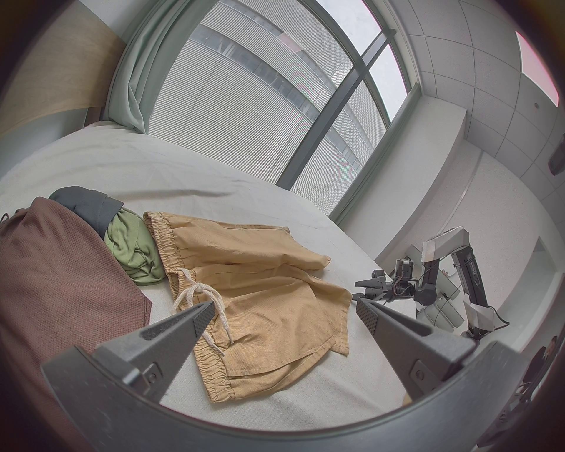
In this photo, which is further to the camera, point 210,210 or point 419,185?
point 419,185

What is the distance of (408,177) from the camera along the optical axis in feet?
4.762

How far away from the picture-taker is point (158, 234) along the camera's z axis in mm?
192

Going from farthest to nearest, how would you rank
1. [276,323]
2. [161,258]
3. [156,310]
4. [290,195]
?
[290,195] → [276,323] → [161,258] → [156,310]

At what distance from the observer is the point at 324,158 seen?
4.641 feet

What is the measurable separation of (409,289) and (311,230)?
540 millimetres

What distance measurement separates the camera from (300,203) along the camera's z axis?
123.3cm

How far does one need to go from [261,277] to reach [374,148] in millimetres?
2109

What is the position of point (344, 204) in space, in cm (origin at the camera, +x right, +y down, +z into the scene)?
(81.0, -29.6, 189.2)

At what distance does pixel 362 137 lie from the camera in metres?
1.437

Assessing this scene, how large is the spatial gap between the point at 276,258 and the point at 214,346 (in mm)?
187

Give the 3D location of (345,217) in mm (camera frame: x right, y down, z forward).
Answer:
(880, -129, 2002)

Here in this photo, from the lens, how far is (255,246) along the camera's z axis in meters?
0.364

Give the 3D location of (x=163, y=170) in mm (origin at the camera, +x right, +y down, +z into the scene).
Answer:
(-419, -199, 428)

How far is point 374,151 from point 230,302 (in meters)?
2.134

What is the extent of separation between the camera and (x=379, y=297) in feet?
1.174

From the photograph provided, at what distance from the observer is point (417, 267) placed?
152.5 centimetres

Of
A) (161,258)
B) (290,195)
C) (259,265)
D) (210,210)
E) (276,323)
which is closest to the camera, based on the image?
(161,258)

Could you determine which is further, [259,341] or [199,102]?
[199,102]

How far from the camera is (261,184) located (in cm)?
100.3

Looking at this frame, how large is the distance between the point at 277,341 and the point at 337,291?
0.247 meters

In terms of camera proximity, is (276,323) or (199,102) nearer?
(276,323)
